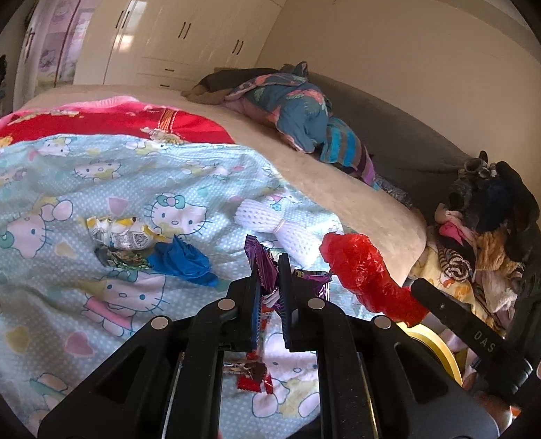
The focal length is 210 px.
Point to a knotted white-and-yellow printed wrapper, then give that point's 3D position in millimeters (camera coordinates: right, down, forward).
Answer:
[123, 231], at (-172, 16, 208)

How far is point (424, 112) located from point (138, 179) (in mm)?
1989

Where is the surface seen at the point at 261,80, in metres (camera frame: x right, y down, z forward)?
(-0.056, -0.907, 1.183)

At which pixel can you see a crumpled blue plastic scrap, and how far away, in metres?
(184, 264), 0.204 metres

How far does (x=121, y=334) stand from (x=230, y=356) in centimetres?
10.3

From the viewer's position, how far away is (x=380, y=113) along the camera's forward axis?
4.644ft

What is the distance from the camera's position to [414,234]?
78.8 cm

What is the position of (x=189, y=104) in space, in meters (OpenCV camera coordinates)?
(-0.507, -0.713, 1.129)

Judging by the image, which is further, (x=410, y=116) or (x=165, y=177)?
(x=410, y=116)

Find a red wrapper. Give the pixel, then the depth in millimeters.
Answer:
(249, 384), 152 millimeters

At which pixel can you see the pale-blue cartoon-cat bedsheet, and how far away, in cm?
(94, 304), 14.1 cm

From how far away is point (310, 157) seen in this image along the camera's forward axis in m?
1.08

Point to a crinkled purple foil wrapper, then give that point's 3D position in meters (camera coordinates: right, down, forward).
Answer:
[264, 266], at (-0.003, 0.027, 0.123)

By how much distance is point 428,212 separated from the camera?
4.012ft

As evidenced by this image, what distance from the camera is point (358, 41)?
4.947 ft

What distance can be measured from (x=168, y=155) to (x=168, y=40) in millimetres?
2416

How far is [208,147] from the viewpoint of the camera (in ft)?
1.70

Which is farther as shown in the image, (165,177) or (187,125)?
(187,125)

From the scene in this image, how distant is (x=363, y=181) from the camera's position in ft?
3.67

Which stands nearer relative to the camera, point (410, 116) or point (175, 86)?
point (410, 116)

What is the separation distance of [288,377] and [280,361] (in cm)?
2.1

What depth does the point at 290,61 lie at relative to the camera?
213.8cm
